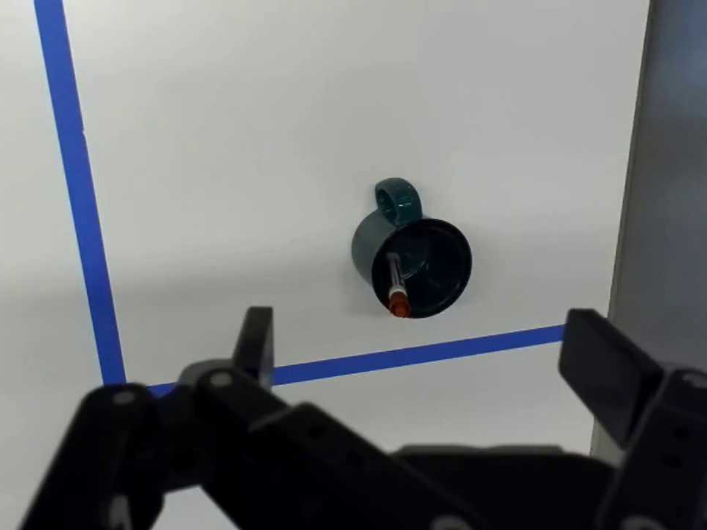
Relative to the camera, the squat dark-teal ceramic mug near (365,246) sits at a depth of 552 mm.
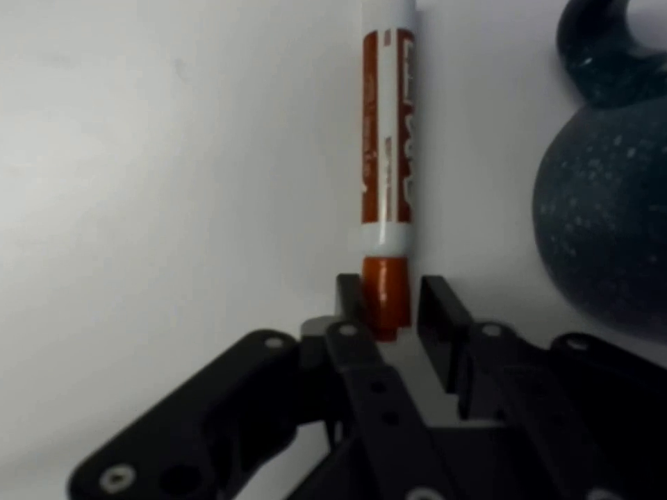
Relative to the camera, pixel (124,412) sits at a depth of 171 mm.
